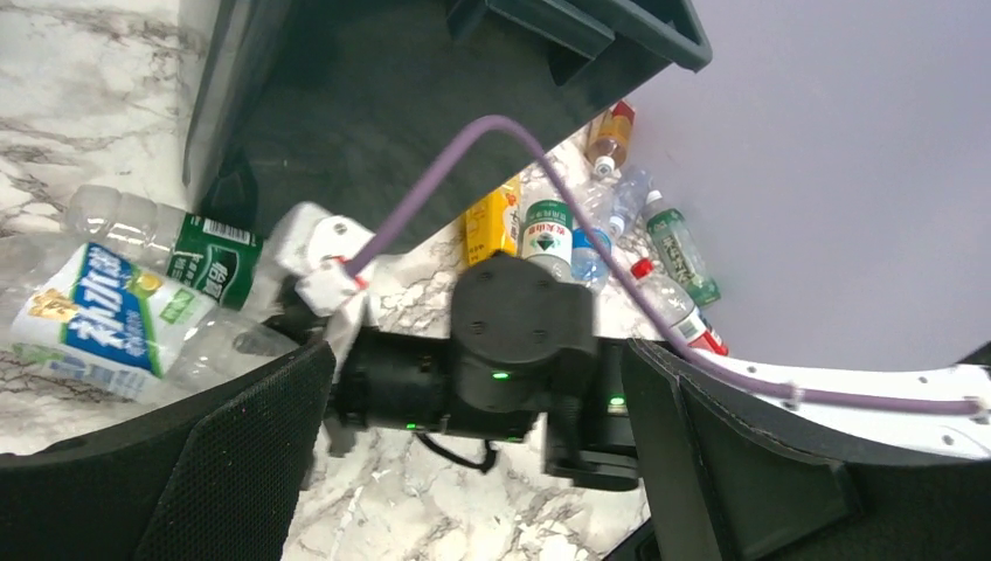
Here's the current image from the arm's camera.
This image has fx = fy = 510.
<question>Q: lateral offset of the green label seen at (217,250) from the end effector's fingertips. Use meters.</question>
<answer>Left 0.194m.</answer>
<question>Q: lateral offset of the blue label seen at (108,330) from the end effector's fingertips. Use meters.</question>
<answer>Left 0.195m.</answer>
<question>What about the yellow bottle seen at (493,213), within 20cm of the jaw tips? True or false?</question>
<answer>False.</answer>
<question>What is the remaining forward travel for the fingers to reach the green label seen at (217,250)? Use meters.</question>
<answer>Approximately 0.172m.</answer>
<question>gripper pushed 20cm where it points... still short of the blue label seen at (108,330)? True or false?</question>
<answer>False.</answer>
